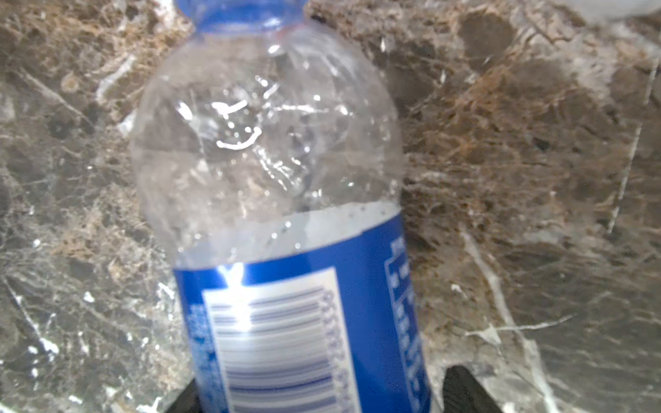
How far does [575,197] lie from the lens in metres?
0.106

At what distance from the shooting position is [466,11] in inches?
4.12

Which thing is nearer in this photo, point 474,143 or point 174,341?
point 474,143

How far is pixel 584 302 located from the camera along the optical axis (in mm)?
110

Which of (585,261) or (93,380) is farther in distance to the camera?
(93,380)

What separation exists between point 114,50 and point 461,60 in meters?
0.130

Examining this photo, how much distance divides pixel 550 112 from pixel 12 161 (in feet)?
0.700

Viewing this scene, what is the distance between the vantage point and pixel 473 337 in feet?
0.391

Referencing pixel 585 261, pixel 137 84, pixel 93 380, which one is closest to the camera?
pixel 585 261

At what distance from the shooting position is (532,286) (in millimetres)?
113

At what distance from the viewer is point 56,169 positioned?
14.8 cm

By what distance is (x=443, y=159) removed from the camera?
11.3 centimetres

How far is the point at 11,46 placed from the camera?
14.4 centimetres

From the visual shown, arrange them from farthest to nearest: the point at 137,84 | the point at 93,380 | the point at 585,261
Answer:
the point at 93,380, the point at 137,84, the point at 585,261

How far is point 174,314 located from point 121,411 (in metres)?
0.054

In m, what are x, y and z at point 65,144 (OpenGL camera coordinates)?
(-0.111, 0.025, -0.145)

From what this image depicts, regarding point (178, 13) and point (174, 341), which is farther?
point (174, 341)

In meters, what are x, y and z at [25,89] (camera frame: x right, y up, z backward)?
(-0.129, 0.047, -0.145)

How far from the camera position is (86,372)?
160 millimetres

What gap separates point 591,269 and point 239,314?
10.9 centimetres

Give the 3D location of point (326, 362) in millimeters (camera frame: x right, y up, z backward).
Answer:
(-1, -25, -61)

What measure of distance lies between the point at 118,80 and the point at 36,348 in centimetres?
12.4

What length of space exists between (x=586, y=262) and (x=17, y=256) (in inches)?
9.03
